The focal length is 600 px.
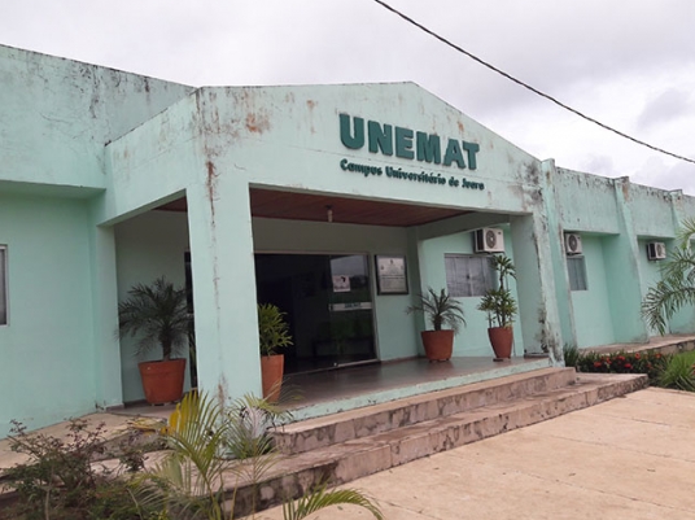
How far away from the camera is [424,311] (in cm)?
1089

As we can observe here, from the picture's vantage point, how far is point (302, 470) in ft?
15.5

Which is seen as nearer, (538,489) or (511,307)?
(538,489)

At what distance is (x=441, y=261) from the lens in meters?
11.4

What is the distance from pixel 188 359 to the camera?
7.87 metres

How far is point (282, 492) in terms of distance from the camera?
457cm

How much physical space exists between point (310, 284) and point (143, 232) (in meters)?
2.96

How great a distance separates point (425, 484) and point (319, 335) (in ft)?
16.8

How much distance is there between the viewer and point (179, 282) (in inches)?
315

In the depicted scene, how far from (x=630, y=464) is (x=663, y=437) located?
1206 millimetres

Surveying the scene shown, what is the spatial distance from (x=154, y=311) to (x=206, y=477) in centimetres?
404

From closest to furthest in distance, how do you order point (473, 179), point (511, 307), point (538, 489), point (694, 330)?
point (538, 489)
point (473, 179)
point (511, 307)
point (694, 330)

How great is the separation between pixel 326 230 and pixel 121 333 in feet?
12.6

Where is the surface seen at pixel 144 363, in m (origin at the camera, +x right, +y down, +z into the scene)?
(-2.34, 1.20, 6.94)

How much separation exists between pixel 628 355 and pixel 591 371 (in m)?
0.62

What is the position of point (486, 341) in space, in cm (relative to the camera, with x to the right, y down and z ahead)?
(279, 163, 1187)

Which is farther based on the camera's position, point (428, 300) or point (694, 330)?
point (694, 330)

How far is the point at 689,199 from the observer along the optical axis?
17281 mm

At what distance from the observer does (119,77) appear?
7.58m

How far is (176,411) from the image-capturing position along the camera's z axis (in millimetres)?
3407

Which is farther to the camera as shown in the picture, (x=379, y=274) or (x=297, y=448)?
(x=379, y=274)

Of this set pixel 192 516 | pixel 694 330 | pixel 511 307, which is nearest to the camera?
pixel 192 516

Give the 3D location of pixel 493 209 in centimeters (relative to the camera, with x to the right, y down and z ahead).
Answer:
(207, -72, 841)
